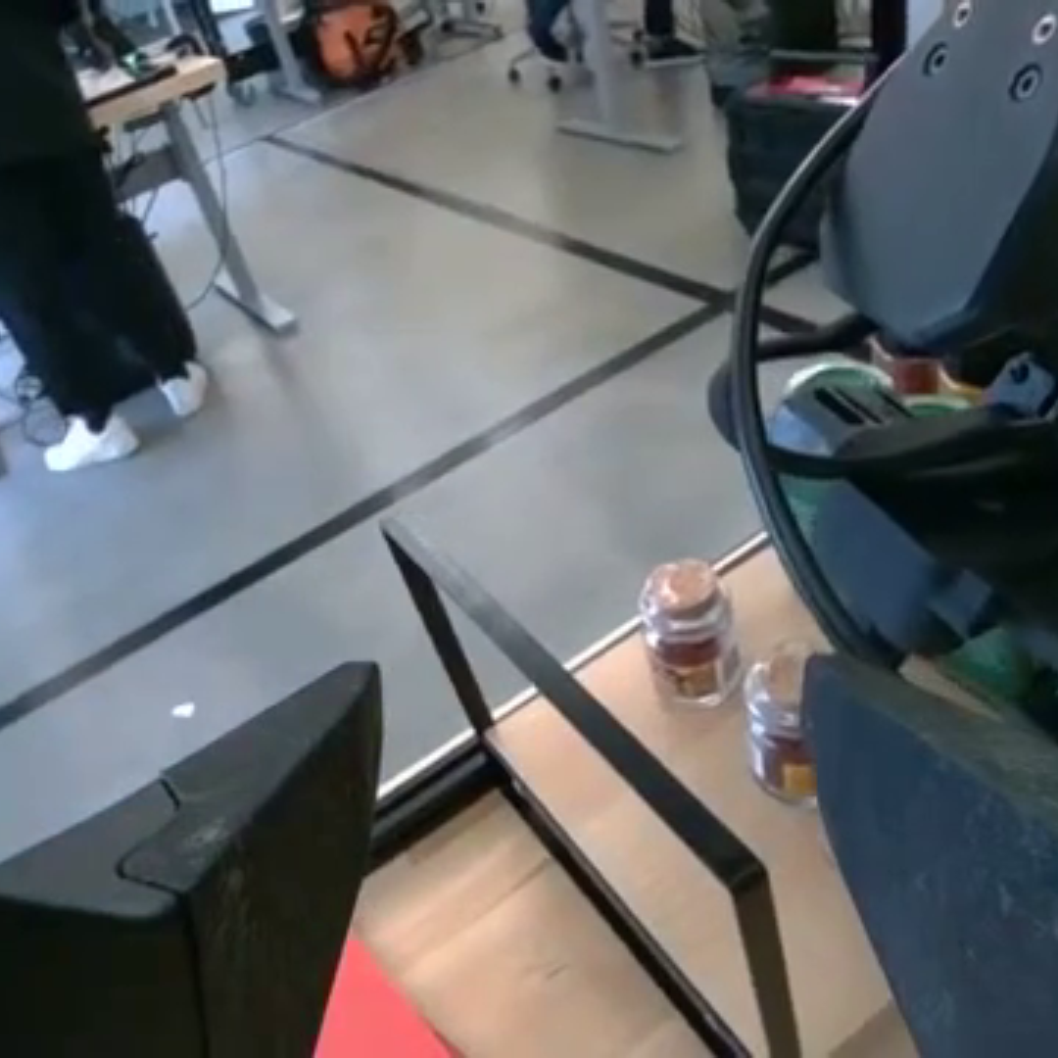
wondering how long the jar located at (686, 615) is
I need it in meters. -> 0.068 m.
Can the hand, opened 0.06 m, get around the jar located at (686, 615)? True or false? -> True.
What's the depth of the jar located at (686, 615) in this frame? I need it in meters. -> 0.399 m.
